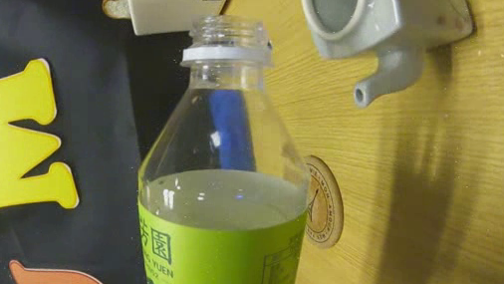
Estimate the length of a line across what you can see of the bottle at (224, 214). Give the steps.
Real size ≈ 5.2 cm
Edges: (139, 214), (305, 214)
Size in the image = 305 - 139 = 166 px
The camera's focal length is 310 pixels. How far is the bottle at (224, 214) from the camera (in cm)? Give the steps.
Depth = focal length · real size / size in the image = 310 · 5.2 / 166 = 9.7 cm
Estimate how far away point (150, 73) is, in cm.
55.7
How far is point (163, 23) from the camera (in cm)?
43.9
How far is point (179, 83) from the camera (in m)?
0.571
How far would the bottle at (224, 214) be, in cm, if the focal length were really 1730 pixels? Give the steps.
Depth = focal length · real size / size in the image = 1730 · 5.2 / 166 = 54.2 cm
